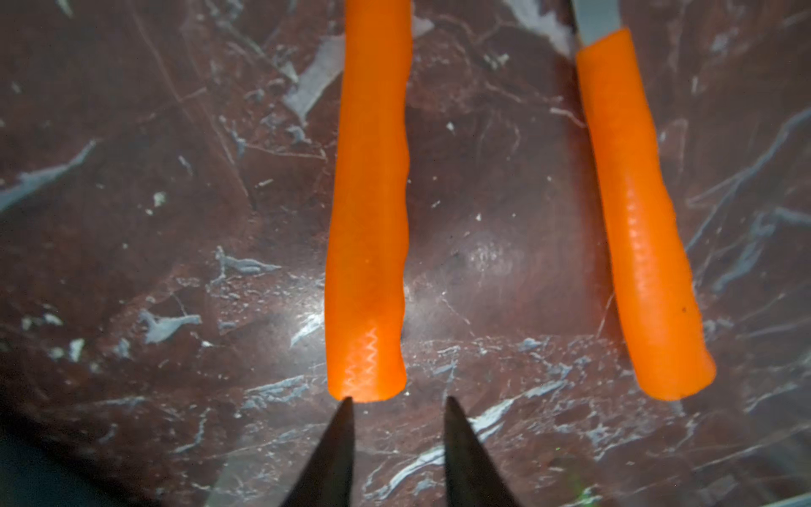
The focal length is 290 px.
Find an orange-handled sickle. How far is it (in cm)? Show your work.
Location: (660, 315)
Edge pixels: (591, 44), (681, 397)
Span in pixels = sqrt((681 - 591)**2 + (397 - 44)**2) = 364 px
Actual span ~ 14.1 cm
Distance = focal length * actual span / span in pixels = 290 * 14.1 / 364 = 11.2 cm
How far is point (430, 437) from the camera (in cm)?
15.8
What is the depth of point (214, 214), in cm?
10.2
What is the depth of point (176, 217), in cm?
10.1
